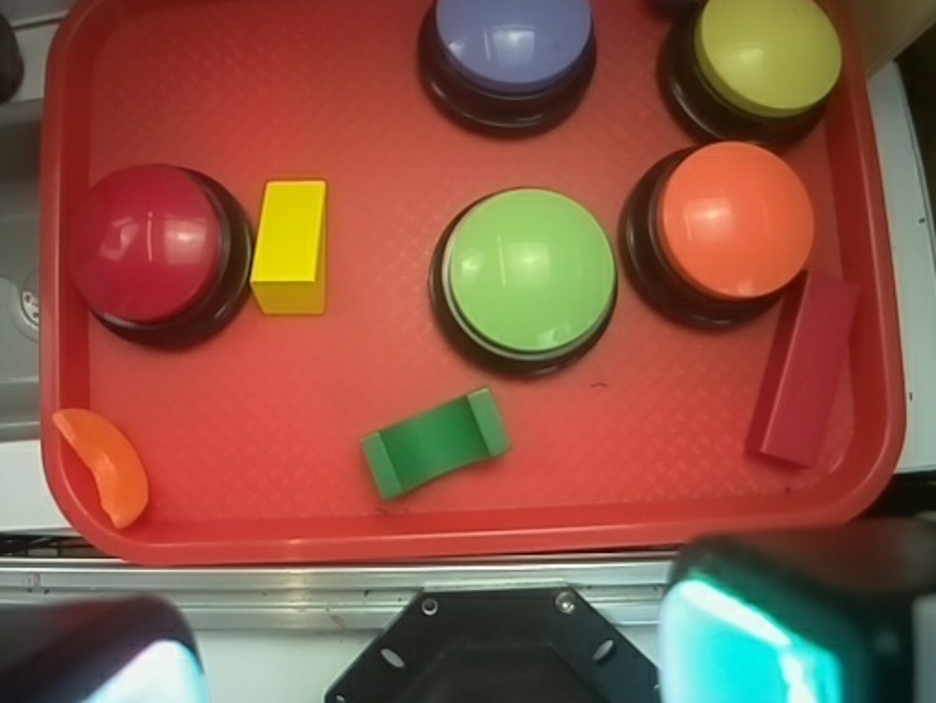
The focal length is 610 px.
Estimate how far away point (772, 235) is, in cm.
26.1
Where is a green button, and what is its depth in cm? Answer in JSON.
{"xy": [529, 272], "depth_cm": 26.3}
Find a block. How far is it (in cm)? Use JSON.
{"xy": [431, 443], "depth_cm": 27.9}
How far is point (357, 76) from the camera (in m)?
0.303
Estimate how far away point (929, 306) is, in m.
0.305
